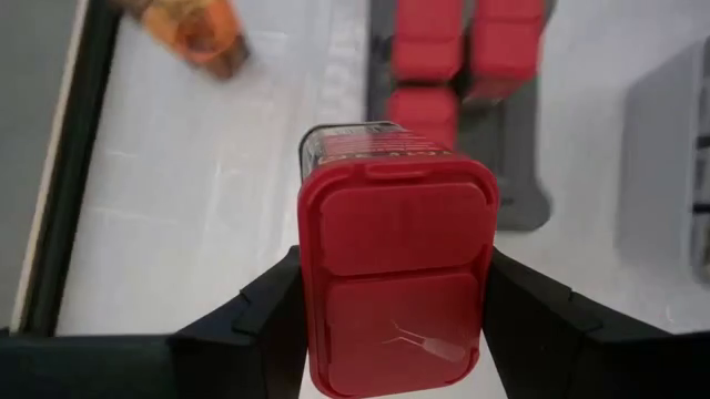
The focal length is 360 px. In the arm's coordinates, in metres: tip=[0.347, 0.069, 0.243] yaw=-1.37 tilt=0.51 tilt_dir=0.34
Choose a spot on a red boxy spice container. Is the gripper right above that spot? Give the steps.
Red boxy spice container: pixel (396, 276)
Spot straight below the gripper: (392, 266)
Error right in the picture ≈ 0.001 m
Error up in the picture ≈ -0.002 m
Picture right, in the arm's axes = (cos(yaw), sin(yaw)) = (cos(-1.37), sin(-1.37)) = (0.199, -0.980)
Picture up, in the arm's axes = (-sin(yaw), cos(yaw)) = (0.980, 0.199)
Move = error right × picture right + error up × picture up = 0.001 × (0.199, -0.980) + (-0.002) × (0.980, 0.199) = (-0.002, -0.001) m
New position = tip + move = (0.347, 0.069) + (-0.002, -0.001) = (0.345, 0.068) m
Length of the move = √((-0.002)² + (-0.001)²) = 0.002 m
Lined up (within 0.02 m)? 0.002 < 0.02, so yes
